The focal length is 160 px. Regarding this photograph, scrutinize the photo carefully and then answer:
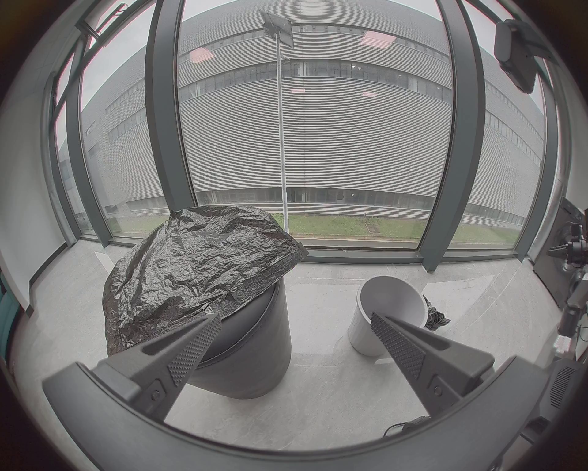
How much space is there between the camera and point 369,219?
81.1cm

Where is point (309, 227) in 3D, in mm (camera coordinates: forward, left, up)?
(873, -86, 48)

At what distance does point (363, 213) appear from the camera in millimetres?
797

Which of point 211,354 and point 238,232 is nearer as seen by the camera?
point 211,354

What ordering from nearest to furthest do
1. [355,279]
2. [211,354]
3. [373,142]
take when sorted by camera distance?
[211,354]
[373,142]
[355,279]

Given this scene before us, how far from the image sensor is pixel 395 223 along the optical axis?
805mm

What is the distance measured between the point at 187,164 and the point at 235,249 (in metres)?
0.78

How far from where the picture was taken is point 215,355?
0.500 ft

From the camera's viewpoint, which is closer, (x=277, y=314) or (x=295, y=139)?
(x=277, y=314)

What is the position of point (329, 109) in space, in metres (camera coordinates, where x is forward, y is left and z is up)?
(0.547, -0.150, 0.535)

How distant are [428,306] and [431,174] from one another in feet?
2.14

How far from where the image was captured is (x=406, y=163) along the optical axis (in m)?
0.63

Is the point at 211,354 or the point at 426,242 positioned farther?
the point at 426,242

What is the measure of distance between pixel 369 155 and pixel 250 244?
68.6 cm

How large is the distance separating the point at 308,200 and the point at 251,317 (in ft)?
2.22

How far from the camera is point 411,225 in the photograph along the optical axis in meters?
0.80

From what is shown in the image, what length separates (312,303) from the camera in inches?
26.75

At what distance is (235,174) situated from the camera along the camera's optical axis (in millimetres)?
735

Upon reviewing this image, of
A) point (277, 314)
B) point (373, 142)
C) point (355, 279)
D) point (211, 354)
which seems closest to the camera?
point (211, 354)

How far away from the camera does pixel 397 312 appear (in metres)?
0.48

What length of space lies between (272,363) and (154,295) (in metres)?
0.25

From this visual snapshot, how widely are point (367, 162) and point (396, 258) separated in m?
0.57

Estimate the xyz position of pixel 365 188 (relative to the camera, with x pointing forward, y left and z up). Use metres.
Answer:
(0.722, -0.354, 0.238)
